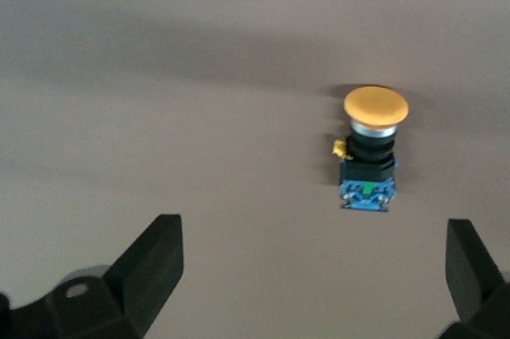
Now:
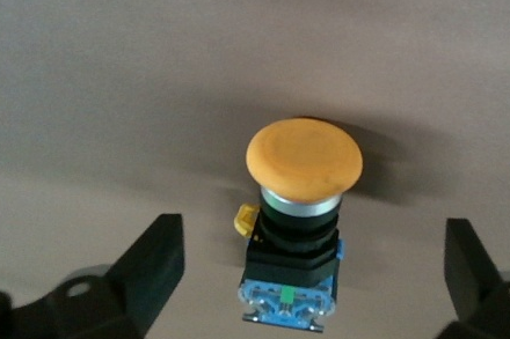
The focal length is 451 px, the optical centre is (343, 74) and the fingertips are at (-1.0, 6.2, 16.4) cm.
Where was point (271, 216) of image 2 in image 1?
[357, 138]
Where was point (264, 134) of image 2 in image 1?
[354, 93]
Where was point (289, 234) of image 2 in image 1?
[368, 149]
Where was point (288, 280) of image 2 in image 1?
[368, 178]
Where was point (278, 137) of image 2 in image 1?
[362, 94]
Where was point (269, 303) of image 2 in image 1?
[356, 195]
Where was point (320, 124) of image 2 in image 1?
[385, 88]
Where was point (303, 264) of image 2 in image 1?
[377, 167]
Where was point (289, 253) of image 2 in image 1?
[368, 162]
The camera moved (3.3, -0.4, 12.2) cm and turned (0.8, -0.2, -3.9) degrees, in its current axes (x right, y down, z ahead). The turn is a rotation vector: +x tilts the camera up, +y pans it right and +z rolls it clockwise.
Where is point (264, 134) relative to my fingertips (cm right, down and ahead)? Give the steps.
In image 1: (354, 93)
Lens distortion: small
Corrected for the turn = (354, 93) rotated by (-0.8, 0.2, 3.9) degrees = (354, 100)
Parallax in x = 354 − 264 = 90 px
Pixels from centre = 354 − 343 = 11 px
Depth = (focal length × move right − pixels from centre × move ahead) ÷ parallax = (451 × 3.3 − 11 × 12.2) ÷ 90 = (1488.3 − 134.2) ÷ 90 = 1354.1 ÷ 90 = 15.0 cm
Right of the camera = (x − centre x) × depth ÷ focal length = (264 − 343) × 15.0 ÷ 451 = -2.6 cm
Down from the camera = (y − centre y) × depth ÷ focal length = (134 − 74) × 15.0 ÷ 451 = 2.0 cm
From the fingertips = (right, down, depth) − fingertips = (-2.6, 2.0, 15.0) − (-1.0, 6.2, 16.4) = (-1.6, -4.2, -1.4) cm
Between the fingers? no
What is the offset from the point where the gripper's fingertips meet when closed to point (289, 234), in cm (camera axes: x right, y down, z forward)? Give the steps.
In image 1: (368, 149)
Lens distortion: small
Corrected for the turn = (368, 149) rotated by (-0.8, 0.2, 3.9) degrees = (364, 157)
Parallax in y = 157 − 234 = -77 px
Pixels from centre = 157 − 74 = 83 px
Depth = (focal length × move down − pixels from centre × move ahead) ÷ parallax = (451 × (-0.4) − 83 × 12.2) ÷ (-77) = (-180.4 − 1012.6) ÷ (-77) = -1193 ÷ (-77) = 15.5 cm
Right of the camera = (x − centre x) × depth ÷ focal length = (289 − 343) × 15.5 ÷ 451 = -1.9 cm
Down from the camera = (y − centre y) × depth ÷ focal length = (234 − 74) × 15.5 ÷ 451 = 5.5 cm
From the fingertips = (right, down, depth) − fingertips = (-1.9, 5.5, 15.5) − (-1.0, 6.2, 16.4) = (-0.9, -0.7, -0.9) cm
Between the fingers? yes
